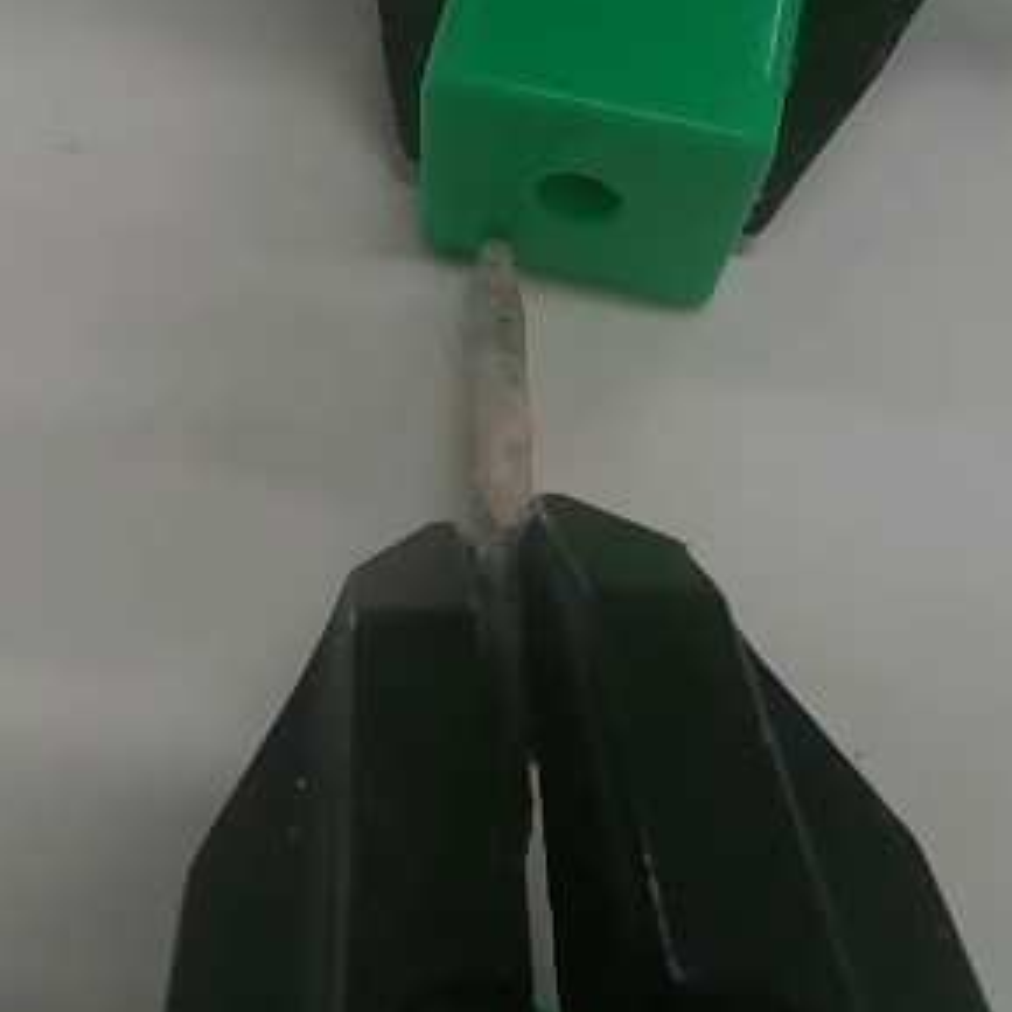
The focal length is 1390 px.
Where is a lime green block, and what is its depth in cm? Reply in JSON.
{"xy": [607, 68], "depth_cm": 10.8}
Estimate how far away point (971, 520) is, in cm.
11.9
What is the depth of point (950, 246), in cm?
13.1
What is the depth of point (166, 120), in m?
0.138
